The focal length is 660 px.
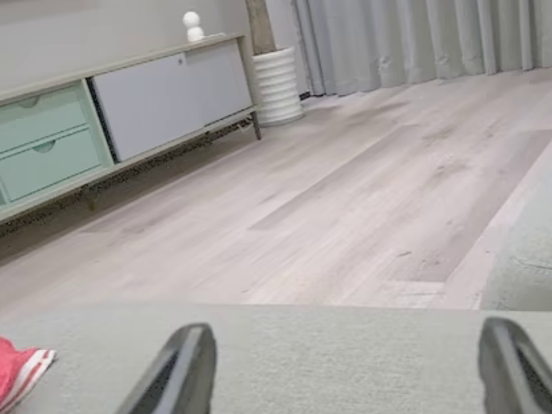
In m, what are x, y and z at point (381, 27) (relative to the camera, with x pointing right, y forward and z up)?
(0.616, 3.920, 1.032)

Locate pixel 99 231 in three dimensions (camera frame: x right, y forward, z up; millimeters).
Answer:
(-597, 2309, -89)

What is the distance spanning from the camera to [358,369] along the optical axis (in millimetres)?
366

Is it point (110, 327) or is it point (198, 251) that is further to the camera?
point (198, 251)

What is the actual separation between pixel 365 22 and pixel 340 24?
164mm

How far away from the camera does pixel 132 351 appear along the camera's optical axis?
46.8 cm

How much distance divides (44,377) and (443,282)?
0.98 metres

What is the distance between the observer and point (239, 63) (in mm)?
3175

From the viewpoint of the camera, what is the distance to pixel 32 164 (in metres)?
2.27

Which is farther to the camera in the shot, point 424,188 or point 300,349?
point 424,188

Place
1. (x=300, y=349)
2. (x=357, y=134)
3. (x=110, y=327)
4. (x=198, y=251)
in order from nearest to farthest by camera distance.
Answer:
(x=300, y=349) → (x=110, y=327) → (x=198, y=251) → (x=357, y=134)

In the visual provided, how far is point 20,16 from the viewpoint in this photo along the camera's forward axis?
2646 millimetres

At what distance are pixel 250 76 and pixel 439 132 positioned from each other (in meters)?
1.07

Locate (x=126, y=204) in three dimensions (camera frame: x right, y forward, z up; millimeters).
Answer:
(-573, 2620, 2)

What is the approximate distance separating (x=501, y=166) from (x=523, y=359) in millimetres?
1975

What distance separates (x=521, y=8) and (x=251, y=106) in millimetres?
1515

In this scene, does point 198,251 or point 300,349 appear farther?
point 198,251

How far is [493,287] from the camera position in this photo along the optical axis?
1.949 feet

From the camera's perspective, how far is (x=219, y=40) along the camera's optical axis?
3067 millimetres

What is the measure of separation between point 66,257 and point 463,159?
1.30 meters

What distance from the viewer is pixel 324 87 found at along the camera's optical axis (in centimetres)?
423.1

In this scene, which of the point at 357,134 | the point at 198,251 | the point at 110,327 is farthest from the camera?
the point at 357,134

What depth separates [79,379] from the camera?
444 millimetres
